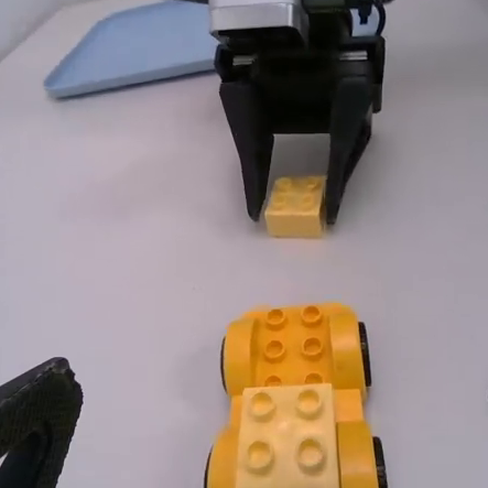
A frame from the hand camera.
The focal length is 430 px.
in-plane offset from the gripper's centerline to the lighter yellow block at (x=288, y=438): 0.002 m to the right, 0.049 m down
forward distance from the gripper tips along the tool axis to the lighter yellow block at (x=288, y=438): 0.023 m
